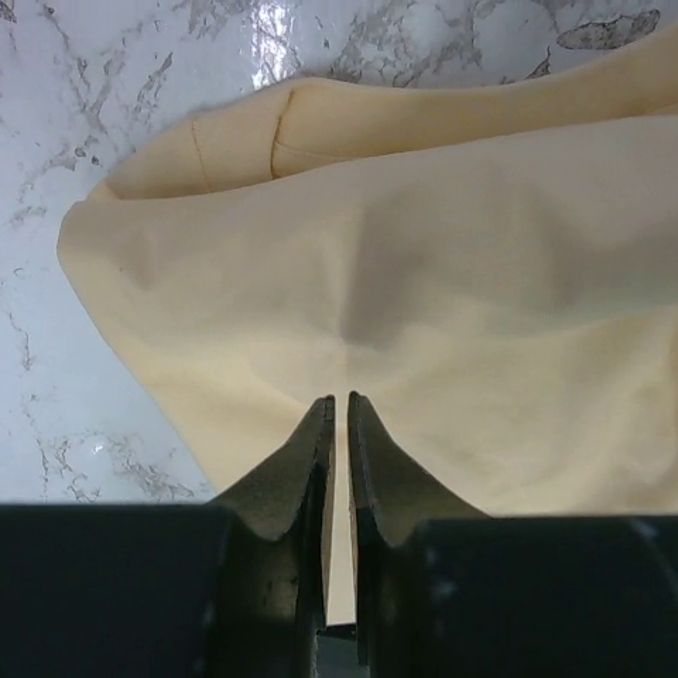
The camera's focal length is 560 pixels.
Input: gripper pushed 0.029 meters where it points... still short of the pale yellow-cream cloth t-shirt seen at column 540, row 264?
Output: Nope
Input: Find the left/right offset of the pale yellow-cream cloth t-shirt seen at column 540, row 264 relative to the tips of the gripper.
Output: For the pale yellow-cream cloth t-shirt seen at column 540, row 264: 0.047 meters to the right.
